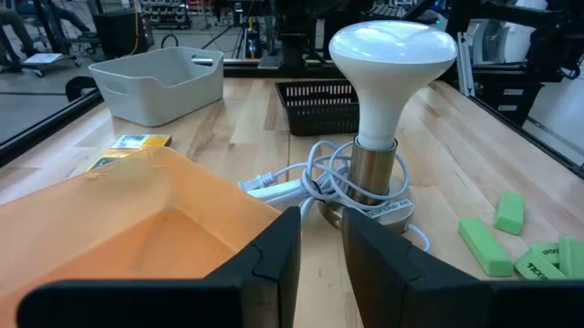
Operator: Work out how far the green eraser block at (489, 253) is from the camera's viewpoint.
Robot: Roughly 0.265m.
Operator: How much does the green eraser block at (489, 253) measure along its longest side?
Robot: It comes to about 0.064m.
